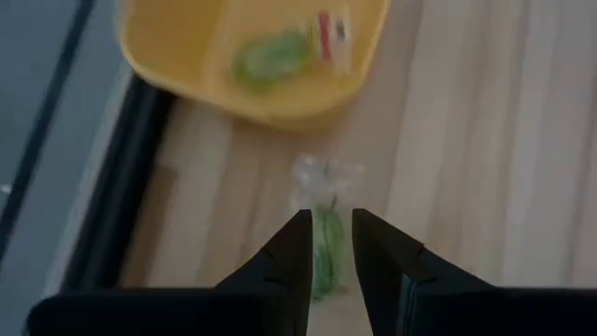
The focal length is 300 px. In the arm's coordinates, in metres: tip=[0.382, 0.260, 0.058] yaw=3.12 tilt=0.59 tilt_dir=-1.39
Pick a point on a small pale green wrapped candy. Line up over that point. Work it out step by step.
Small pale green wrapped candy: pixel (325, 227)
Spot straight below the gripper: (332, 228)
Error right in the picture ≈ -0.004 m
Error up in the picture ≈ 0.001 m
Picture right, in the arm's axes = (cos(yaw), sin(yaw)) = (cos(3.12), sin(3.12)) = (-1.000, 0.022)
Picture up, in the arm's axes = (-sin(yaw), cos(yaw)) = (-0.022, -1.000)
Move = error right × picture right + error up × picture up = -0.004 × (-1.000, 0.022) + 0.001 × (-0.022, -1.000) = (0.004, -0.001) m
Target = tip + move = (0.382, 0.260) + (0.004, -0.001) = (0.386, 0.259) m
Distance to move = √(0.004² + (-0.001)²) = 0.004 m
Lined up before moving (within 0.02 m)? 0.004 < 0.02, so yes
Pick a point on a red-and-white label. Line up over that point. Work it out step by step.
Red-and-white label: pixel (332, 39)
Spot straight below the gripper: (332, 228)
Error right in the picture ≈ 0.003 m
Error up in the picture ≈ 0.106 m
Picture right, in the arm's axes = (cos(yaw), sin(yaw)) = (cos(3.12), sin(3.12)) = (-1.000, 0.022)
Picture up, in the arm's axes = (-sin(yaw), cos(yaw)) = (-0.022, -1.000)
Move = error right × picture right + error up × picture up = 0.003 × (-1.000, 0.022) + 0.106 × (-0.022, -1.000) = (-0.005, -0.106) m
Target = tip + move = (0.382, 0.260) + (-0.005, -0.106) = (0.377, 0.154) m
Distance to move = √((-0.005)² + (-0.106)²) = 0.106 m
Lined up before moving (within 0.02 m)? 0.106 ≥ 0.02, so no
